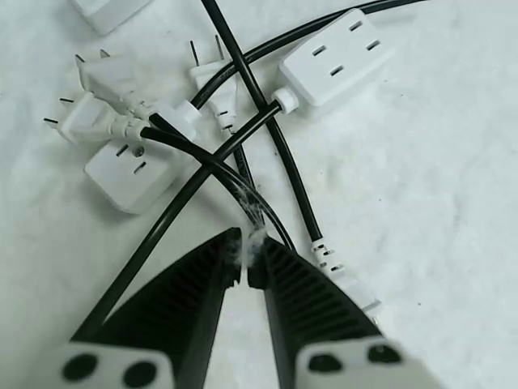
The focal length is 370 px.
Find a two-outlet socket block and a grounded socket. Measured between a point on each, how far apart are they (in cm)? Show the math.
Two-outlet socket block: pixel (336, 55), depth: about 16.3 cm
Grounded socket: pixel (130, 172), depth: about 16.5 cm
Offset in the image plane: about 10.5 cm
Depth offset = 16.5 - 16.3 = 0.2 cm
Total distance = sqrt(offset in the image plane^2 + depth offset^2) = sqrt(10.5^2 + 0.2^2) = 10.5 cm
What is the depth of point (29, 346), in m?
0.174
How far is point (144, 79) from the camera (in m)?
0.194
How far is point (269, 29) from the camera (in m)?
0.193
